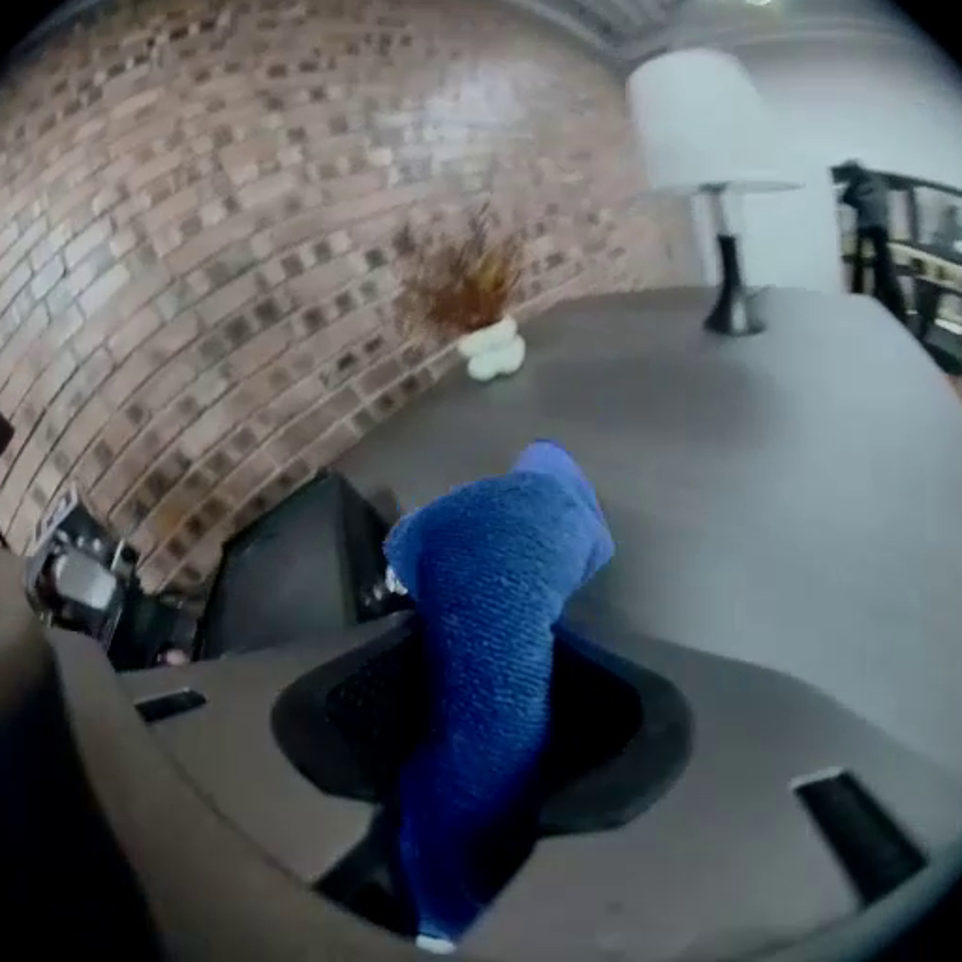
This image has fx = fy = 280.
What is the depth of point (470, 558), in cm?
8.3
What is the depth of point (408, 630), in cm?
7.9
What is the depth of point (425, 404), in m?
0.502
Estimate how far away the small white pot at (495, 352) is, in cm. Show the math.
Real size ≈ 9.8 cm
Opposite edges: (466, 363), (521, 339)
Apparent size = sqrt((521 - 466)^2 + (363 - 339)^2) = 60 px
Distance = focal length * real size / apparent size = 280 * 9.8 / 60 = 45.7 cm
